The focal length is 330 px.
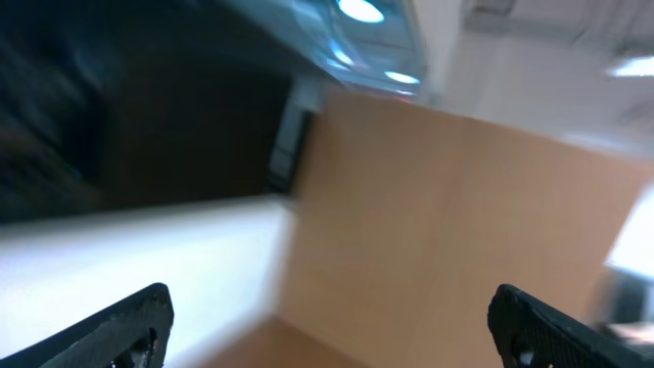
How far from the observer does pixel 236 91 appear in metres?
0.72

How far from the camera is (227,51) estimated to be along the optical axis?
662 millimetres

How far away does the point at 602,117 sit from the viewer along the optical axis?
316.1cm

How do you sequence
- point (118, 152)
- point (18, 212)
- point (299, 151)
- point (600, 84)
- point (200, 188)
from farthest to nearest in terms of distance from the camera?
1. point (600, 84)
2. point (299, 151)
3. point (200, 188)
4. point (118, 152)
5. point (18, 212)

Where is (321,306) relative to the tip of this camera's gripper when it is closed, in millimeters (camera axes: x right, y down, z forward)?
(-23, 346, 943)

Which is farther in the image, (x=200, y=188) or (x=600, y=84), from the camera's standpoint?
(x=600, y=84)

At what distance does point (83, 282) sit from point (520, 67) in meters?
3.98

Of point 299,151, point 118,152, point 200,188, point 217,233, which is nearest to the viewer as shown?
point 118,152

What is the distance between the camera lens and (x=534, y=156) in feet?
2.64

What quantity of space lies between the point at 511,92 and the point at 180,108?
12.041 ft

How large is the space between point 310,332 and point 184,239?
57.0 cm

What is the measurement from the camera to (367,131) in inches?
37.68

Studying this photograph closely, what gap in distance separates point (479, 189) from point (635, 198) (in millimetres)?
322

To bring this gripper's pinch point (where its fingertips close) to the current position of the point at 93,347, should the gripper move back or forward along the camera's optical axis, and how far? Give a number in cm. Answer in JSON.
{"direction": "back", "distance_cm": 3.0}

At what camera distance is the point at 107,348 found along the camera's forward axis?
0.227 feet

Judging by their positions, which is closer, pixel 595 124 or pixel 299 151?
pixel 299 151

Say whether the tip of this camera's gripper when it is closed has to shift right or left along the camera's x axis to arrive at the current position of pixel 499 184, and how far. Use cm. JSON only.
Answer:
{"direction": "right", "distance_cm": 43.1}

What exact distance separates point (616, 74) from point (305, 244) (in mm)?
3710

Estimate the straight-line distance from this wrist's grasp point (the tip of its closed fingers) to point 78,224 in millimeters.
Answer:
525

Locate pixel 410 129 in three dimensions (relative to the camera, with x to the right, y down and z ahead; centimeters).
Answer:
(22.3, -15.3, 91.4)

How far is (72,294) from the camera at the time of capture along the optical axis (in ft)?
1.57

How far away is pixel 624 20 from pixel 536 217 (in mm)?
3588

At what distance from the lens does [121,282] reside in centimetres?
55.8

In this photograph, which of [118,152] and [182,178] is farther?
[182,178]

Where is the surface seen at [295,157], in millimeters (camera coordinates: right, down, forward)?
(-103, -83, 1034)

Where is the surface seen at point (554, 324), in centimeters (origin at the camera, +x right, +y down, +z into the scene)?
(4.8, 3.0, 6.9)

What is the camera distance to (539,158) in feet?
2.63
